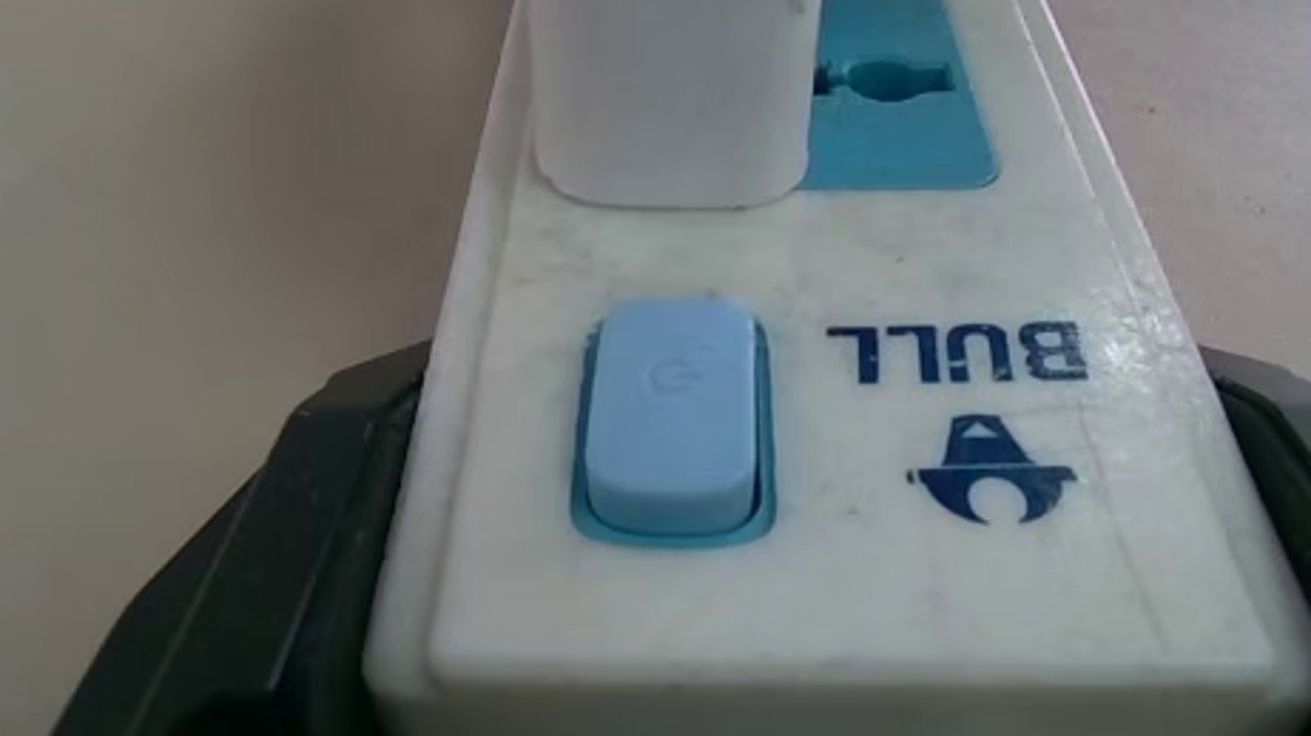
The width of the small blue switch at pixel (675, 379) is 12 millimetres.
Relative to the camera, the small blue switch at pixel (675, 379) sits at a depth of 75 millimetres.
